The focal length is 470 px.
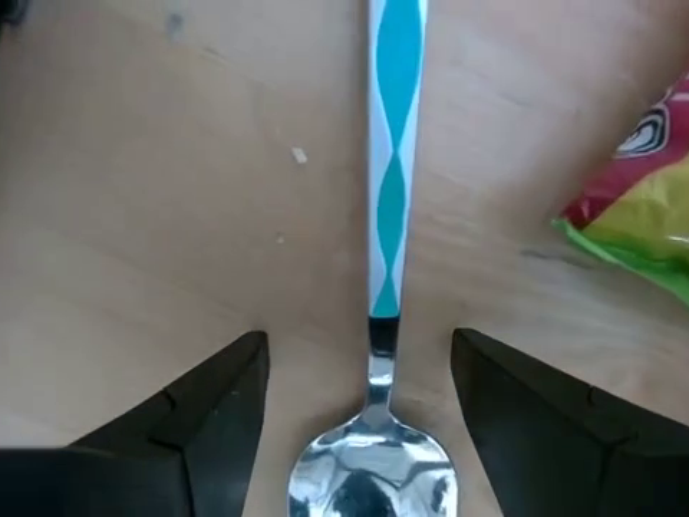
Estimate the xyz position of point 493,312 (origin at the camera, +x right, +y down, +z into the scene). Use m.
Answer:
(0.035, 0.013, 0.111)

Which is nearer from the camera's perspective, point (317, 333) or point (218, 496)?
point (218, 496)

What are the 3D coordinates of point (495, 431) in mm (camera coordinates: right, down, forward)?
(28, 32, 87)

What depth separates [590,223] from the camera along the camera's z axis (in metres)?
0.09

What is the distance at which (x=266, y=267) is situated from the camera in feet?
0.33

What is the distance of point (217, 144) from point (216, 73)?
0.044 ft

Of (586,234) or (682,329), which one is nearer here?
(586,234)

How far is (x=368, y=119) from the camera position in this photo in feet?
0.31

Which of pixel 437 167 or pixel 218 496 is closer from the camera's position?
pixel 218 496

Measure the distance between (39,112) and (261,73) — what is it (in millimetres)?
45

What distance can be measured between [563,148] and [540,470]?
66 millimetres

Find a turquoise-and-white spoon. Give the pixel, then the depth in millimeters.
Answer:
(388, 187), 96 millimeters

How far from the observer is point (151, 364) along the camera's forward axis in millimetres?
105

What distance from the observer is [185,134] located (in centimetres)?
9.2

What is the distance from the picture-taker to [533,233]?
107 millimetres

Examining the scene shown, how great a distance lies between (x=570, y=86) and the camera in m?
0.10

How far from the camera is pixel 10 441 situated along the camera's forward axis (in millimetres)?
106
